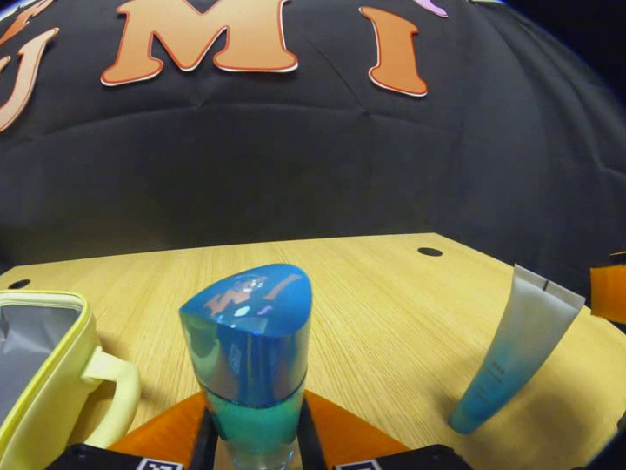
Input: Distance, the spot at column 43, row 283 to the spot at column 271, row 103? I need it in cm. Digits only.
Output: 59
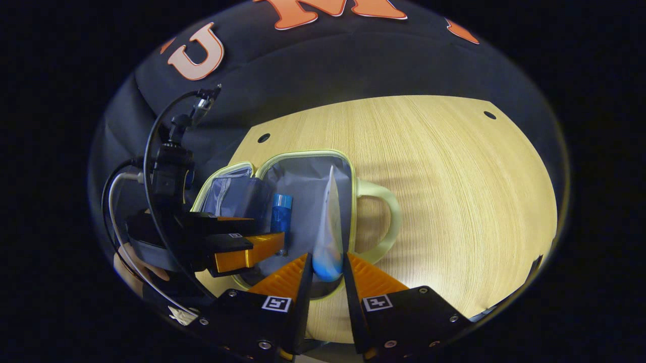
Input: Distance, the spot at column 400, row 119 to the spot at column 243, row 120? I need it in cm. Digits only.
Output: 61
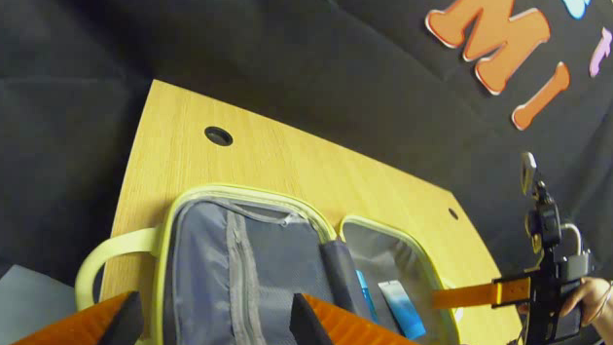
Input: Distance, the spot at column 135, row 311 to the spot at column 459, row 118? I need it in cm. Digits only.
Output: 79
